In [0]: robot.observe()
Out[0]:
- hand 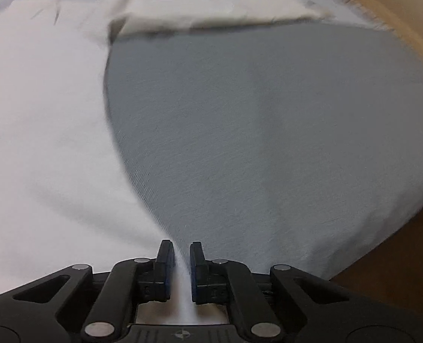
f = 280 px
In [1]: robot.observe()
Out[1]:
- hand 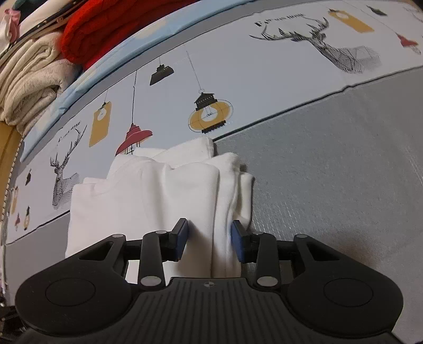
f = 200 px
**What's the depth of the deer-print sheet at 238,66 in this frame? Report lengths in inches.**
11.3

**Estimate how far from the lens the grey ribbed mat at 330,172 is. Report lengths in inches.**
7.0

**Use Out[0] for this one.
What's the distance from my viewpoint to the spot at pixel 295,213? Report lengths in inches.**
8.1

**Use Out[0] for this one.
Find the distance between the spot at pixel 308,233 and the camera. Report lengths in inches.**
7.8

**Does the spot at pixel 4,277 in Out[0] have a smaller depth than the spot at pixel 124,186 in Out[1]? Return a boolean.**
true

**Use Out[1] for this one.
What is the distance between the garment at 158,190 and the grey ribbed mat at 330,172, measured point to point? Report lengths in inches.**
6.8

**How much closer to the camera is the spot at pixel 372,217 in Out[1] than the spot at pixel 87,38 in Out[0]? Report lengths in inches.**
5.8

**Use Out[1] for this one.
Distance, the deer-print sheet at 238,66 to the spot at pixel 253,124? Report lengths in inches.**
5.1

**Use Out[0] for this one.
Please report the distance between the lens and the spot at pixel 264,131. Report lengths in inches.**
9.9

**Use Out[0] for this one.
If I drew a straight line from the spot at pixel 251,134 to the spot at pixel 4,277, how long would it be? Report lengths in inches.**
8.7

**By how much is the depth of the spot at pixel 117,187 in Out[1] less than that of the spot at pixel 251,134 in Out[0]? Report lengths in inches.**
1.9

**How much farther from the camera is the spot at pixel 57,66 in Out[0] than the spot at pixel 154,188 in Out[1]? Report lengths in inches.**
3.0

